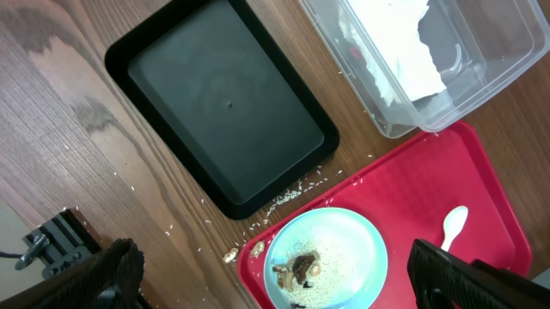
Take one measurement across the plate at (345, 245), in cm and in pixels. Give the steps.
Actual size ≈ 18.7 cm
Opposite edges: (265, 258), (387, 258)
Apparent size = 387 - 265 = 122 px
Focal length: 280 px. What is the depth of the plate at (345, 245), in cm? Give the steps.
Depth = focal length * actual size / apparent size = 280 * 18.7 / 122 = 42.9 cm
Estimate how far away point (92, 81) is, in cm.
37.0
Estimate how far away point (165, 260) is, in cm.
40.5
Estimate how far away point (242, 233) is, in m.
0.412
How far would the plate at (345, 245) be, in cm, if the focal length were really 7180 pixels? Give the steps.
Depth = focal length * actual size / apparent size = 7180 * 18.7 / 122 = 1100.5 cm
